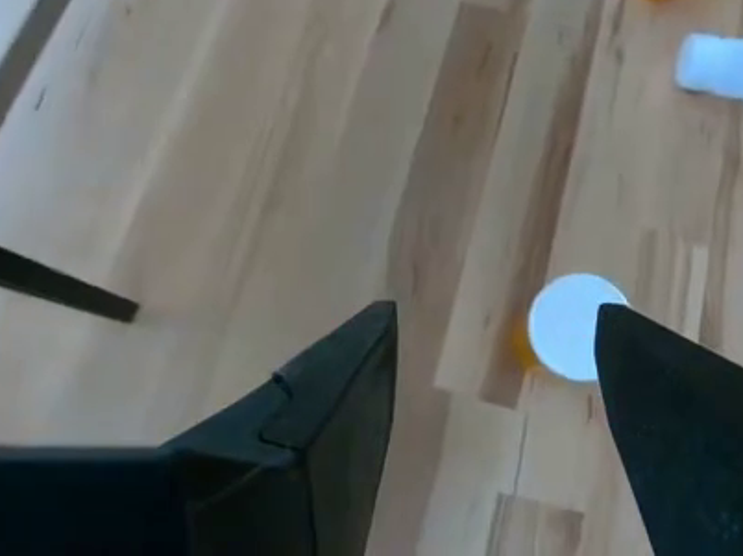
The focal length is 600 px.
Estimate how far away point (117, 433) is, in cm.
28.7
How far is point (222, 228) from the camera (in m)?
0.321
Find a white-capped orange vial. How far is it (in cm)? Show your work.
Pixel: (570, 329)
Endpoints: (548, 371), (587, 273)
Size in the image = sqrt((587 - 548)^2 + (371 - 273)^2) = 105 px
True size: about 4.5 cm
Depth = focal length * true size / size in the image = 600 * 4.5 / 105 = 25.7 cm
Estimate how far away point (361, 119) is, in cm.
34.5
